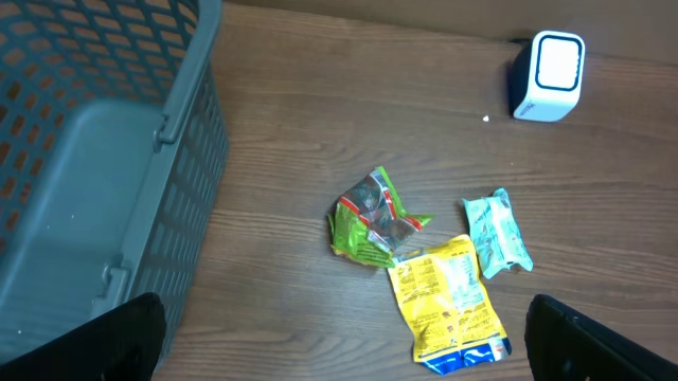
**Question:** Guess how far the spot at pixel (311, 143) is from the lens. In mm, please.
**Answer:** The camera is 552 millimeters from the spot at pixel (311, 143).

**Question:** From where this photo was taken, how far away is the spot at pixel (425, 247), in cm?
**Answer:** Approximately 52.0 centimeters.

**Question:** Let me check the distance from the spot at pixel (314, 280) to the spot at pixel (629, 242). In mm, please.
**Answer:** Approximately 513 millimeters.

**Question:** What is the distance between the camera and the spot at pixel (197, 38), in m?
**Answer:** 0.267 meters.

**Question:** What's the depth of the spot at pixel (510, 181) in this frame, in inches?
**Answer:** Approximately 22.2 inches.

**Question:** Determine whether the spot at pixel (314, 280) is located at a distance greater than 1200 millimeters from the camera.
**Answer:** No

